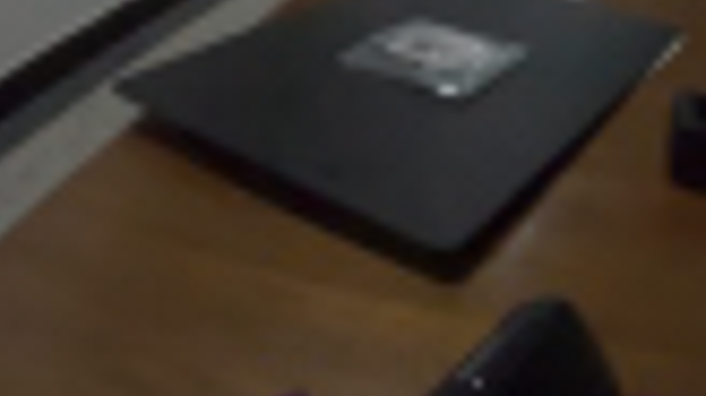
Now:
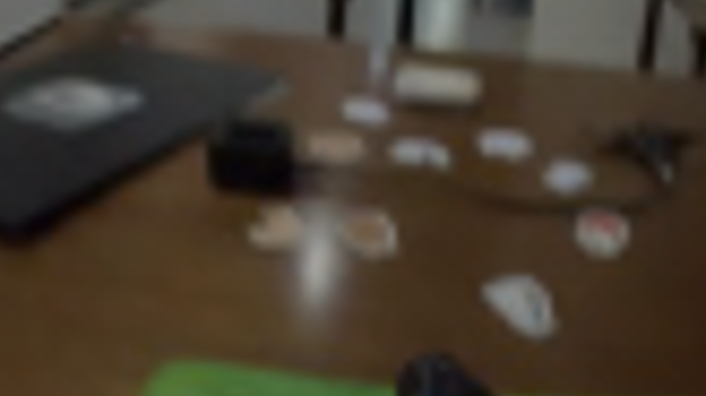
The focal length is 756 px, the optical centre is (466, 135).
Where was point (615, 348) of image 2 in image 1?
out of view
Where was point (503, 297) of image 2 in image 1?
out of view
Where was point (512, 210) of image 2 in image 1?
out of view
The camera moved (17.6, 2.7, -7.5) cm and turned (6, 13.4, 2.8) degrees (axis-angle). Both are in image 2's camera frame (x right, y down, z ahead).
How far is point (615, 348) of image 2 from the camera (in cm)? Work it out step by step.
Same point in image 1: out of view, so can't triangulate
Depth by eye ≈ 34.7 cm
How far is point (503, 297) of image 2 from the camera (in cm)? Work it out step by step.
Same point in image 1: out of view, so can't triangulate
Depth by eye ≈ 37.9 cm
